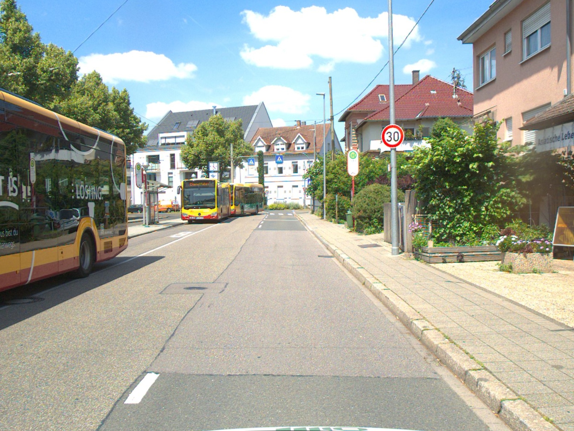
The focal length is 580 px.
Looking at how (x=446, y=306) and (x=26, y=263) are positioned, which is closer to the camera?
(x=446, y=306)

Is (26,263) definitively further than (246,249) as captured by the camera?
No

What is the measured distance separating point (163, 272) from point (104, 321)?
224 inches

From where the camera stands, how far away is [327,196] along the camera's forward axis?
41015 millimetres

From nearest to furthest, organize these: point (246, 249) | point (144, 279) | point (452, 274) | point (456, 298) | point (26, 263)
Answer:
point (456, 298) → point (26, 263) → point (452, 274) → point (144, 279) → point (246, 249)

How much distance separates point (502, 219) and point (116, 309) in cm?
987

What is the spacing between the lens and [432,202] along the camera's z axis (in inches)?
565

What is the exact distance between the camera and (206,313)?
839 cm

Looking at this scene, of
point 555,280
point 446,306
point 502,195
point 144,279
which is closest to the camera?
point 446,306

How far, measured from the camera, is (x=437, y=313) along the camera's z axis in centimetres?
775

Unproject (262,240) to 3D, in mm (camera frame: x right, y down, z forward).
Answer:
(-1004, 979, 24060)

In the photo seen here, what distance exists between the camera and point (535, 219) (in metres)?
14.8

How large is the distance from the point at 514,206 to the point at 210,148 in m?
57.9

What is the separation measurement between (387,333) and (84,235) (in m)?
7.60

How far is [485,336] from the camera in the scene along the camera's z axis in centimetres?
645

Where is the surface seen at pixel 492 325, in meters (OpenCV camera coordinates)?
(2.49, 1.27, 6.99)

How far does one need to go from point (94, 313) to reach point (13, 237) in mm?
1903

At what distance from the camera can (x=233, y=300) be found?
9.49 meters

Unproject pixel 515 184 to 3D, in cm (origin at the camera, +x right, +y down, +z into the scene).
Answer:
(558, -71, 1411)

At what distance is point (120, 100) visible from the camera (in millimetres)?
57072

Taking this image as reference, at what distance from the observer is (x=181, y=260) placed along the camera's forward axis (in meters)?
16.3

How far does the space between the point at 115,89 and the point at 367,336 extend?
2153 inches

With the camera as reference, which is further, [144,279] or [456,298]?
[144,279]
